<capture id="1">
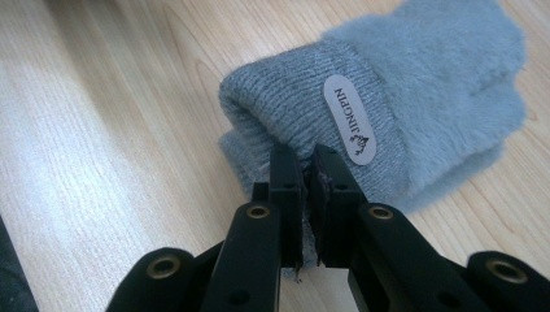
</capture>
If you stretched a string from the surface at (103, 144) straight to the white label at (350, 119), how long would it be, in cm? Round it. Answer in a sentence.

The surface at (103, 144) and the white label at (350, 119) sit about 13 cm from each other.

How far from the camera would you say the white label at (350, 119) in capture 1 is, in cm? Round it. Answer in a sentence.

The camera is separated from the white label at (350, 119) in capture 1 by 11 cm.

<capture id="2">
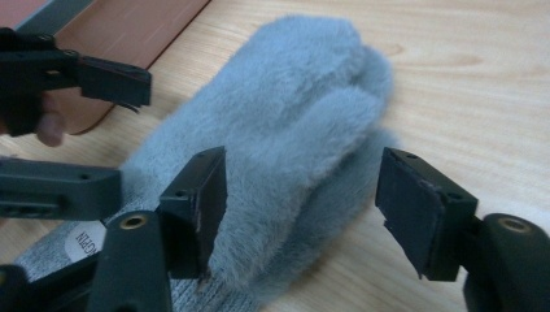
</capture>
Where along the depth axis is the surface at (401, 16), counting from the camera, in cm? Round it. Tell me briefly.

The scene depth at the surface at (401, 16) is 23 cm.

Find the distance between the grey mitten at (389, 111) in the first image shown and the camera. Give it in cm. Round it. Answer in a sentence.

Relative to the camera, the grey mitten at (389, 111) in the first image shown sits at a depth of 12 cm.

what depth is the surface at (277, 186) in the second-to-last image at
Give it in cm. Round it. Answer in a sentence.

The z-distance from the camera to the surface at (277, 186) in the second-to-last image is 8 cm.

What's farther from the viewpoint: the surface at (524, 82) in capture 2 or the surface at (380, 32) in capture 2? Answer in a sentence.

Of the surface at (524, 82) in capture 2 and the surface at (380, 32) in capture 2, the more remote from the camera is the surface at (380, 32) in capture 2.

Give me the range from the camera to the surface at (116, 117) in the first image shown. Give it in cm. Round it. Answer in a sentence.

The photo places the surface at (116, 117) in the first image shown at a depth of 16 cm.

